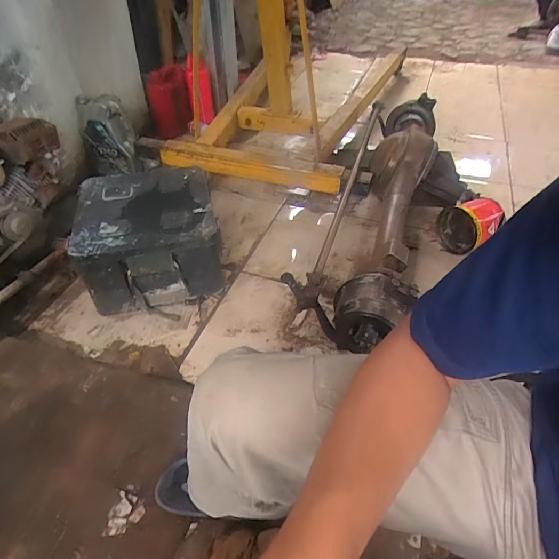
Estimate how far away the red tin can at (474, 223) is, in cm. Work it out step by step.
Endpoints: (436, 222), (503, 222)
Real size ≈ 21.7 cm
Apparent size = 503 − 436 = 67 px
Focal length ≈ 390 px
Distance = focal length × real size ÷ apparent size = 390 × 21.7 ÷ 67 = 126.3 cm
